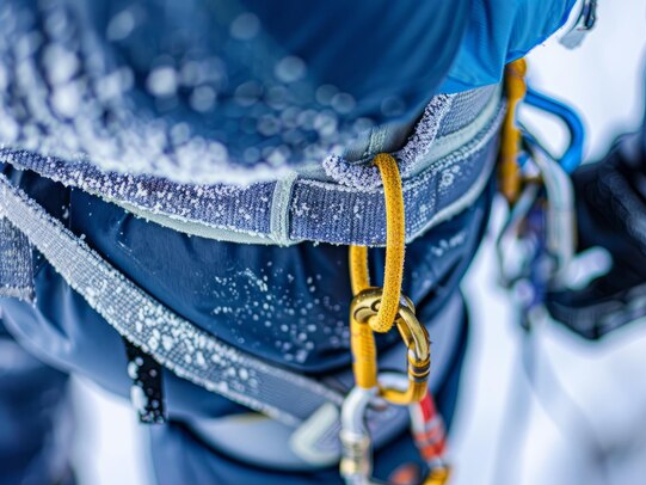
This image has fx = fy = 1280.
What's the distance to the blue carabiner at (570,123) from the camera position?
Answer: Approximately 99.8 cm.
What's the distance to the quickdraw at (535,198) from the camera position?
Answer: Approximately 108.4 cm.
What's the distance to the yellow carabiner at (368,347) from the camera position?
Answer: Approximately 88.7 cm.
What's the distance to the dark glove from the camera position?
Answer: Approximately 111.1 cm.
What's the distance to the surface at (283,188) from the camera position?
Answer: Approximately 80.7 cm.
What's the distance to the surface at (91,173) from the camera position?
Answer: Approximately 80.3 cm.
